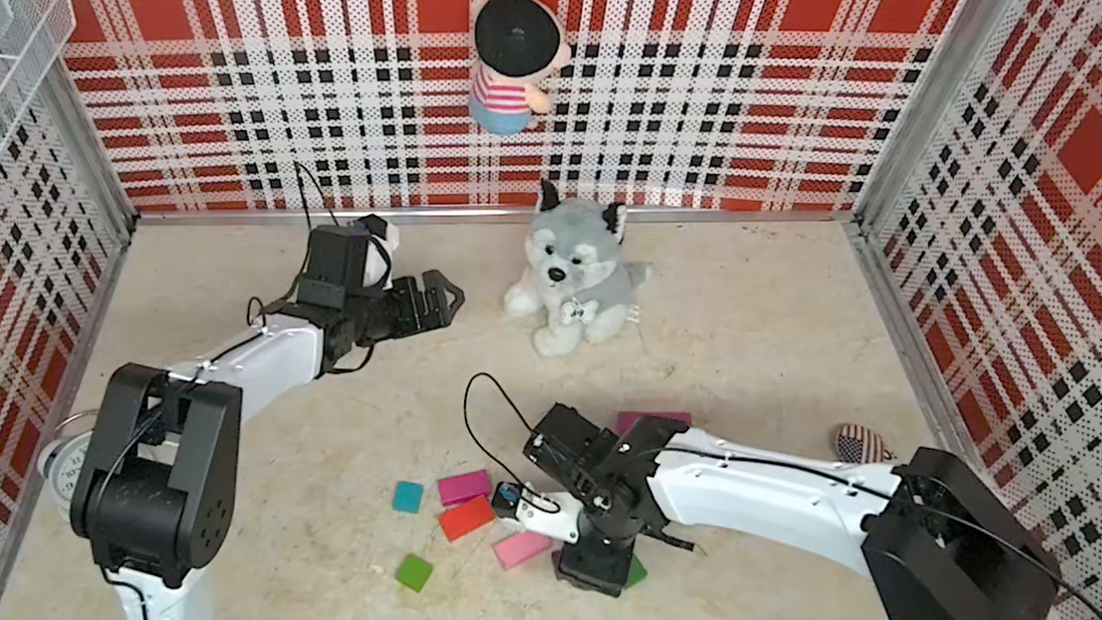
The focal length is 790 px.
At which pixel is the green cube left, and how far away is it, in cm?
(417, 574), 88.4 cm
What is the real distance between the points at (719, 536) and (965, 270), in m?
0.510
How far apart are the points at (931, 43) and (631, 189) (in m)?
0.454
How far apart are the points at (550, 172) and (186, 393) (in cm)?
81.4
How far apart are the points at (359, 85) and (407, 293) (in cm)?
37.4
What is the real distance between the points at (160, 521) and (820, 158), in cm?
107.7
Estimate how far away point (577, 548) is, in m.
0.780
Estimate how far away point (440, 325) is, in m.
0.886
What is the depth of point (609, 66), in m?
1.094
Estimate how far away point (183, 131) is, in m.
1.164
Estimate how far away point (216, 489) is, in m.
0.535
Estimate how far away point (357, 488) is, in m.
0.953
